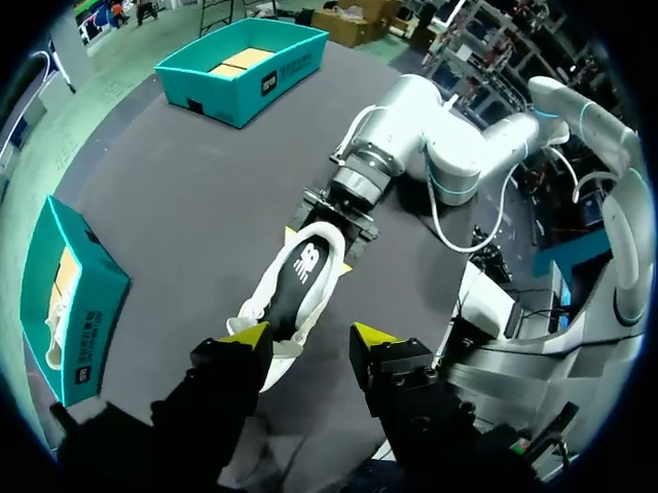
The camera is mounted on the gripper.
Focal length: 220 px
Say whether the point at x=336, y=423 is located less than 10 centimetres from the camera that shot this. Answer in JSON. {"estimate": false}
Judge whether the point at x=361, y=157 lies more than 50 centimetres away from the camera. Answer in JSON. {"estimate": false}
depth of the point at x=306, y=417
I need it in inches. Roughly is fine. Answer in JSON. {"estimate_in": 12}
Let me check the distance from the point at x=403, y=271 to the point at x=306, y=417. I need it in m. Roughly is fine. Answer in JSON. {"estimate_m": 0.34}
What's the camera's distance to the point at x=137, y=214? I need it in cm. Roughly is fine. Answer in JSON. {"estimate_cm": 33}
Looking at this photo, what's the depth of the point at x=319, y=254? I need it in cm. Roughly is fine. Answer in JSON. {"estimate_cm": 34}
